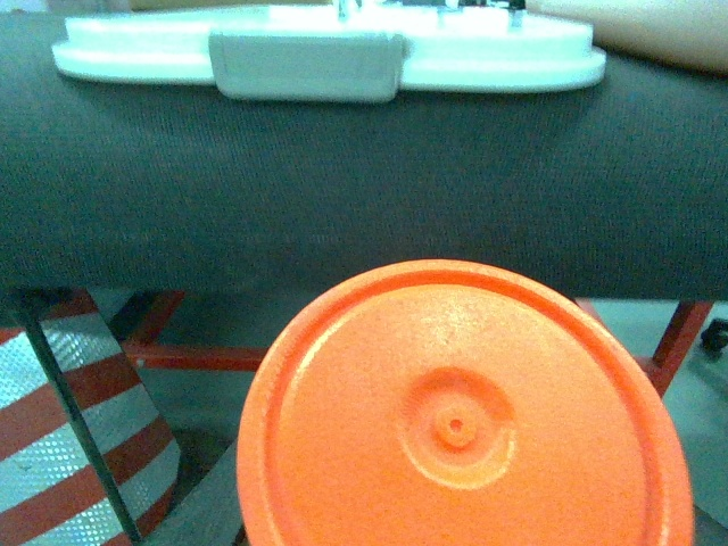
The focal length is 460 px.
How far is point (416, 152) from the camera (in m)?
0.165
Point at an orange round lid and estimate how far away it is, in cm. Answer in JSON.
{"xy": [440, 403], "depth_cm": 6.3}
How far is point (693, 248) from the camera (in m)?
0.167
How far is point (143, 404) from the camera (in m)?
0.685
